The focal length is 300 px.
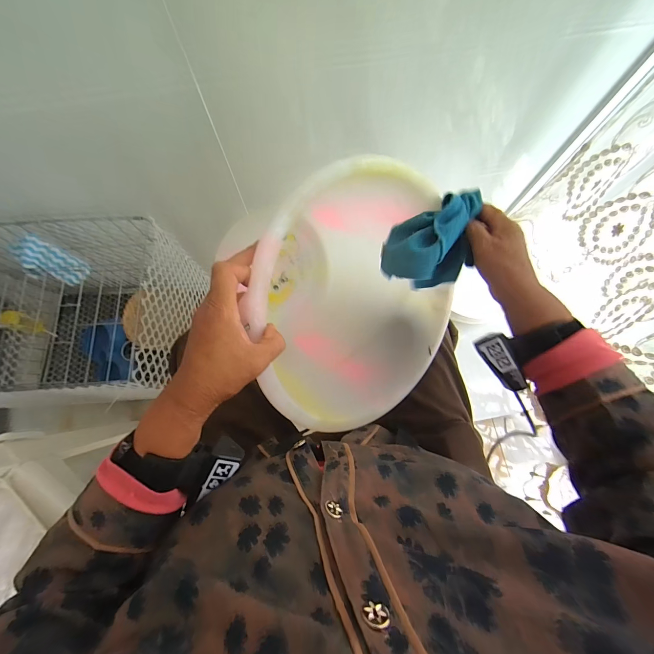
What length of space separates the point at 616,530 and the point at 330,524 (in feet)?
0.724

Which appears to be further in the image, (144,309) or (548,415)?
(144,309)

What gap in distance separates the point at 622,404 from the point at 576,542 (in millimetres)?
155

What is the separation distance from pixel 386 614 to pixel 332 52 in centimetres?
120.7

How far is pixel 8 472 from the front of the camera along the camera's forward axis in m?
0.471

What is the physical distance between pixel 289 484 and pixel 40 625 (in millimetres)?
183

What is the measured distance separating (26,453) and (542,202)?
1.237 metres

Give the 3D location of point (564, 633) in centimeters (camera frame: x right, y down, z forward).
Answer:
(11.9, 15.3, 15.2)

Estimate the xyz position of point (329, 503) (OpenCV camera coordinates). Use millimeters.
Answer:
(2, 137, 236)

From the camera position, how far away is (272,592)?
0.182 metres

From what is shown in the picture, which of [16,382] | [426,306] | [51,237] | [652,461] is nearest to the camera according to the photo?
[652,461]

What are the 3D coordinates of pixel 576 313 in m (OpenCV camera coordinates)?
(0.604, -0.033, 0.737)

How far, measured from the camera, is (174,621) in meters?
0.180

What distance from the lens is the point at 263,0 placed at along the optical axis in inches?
33.69

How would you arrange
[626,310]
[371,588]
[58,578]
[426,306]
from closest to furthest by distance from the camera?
[371,588], [58,578], [426,306], [626,310]

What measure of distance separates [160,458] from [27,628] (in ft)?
0.401

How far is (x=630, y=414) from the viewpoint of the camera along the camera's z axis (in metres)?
0.273

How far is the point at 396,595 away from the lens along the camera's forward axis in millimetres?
173

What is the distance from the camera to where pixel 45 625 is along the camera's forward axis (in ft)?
0.675

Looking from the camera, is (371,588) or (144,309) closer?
(371,588)

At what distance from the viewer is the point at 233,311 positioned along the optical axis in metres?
0.259

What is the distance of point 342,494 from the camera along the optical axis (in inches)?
9.78

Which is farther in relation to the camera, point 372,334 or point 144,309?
point 144,309
